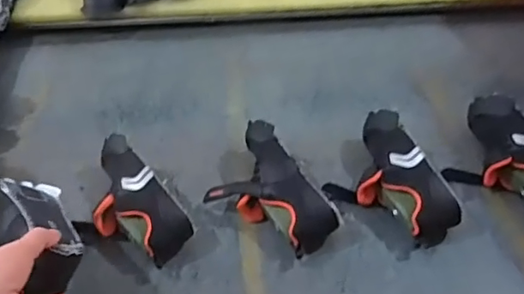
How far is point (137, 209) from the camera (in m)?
0.675
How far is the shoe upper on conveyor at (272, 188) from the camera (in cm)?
72.7
